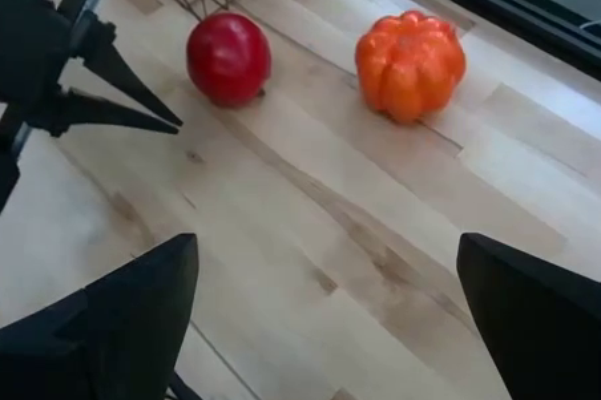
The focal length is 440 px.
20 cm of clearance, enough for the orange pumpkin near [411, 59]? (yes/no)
Yes.
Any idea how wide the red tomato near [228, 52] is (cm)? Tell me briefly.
For the red tomato near [228, 52], the width is 6.9 cm.
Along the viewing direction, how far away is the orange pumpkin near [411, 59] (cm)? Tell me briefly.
From where the picture was taken, the orange pumpkin near [411, 59] is about 30.8 cm away.
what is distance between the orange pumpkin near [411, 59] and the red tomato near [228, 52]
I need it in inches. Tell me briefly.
distance from the orange pumpkin near [411, 59] to the red tomato near [228, 52] is roughly 5.3 in
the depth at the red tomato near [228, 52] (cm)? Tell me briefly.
The red tomato near [228, 52] sits 32.9 cm from the camera.
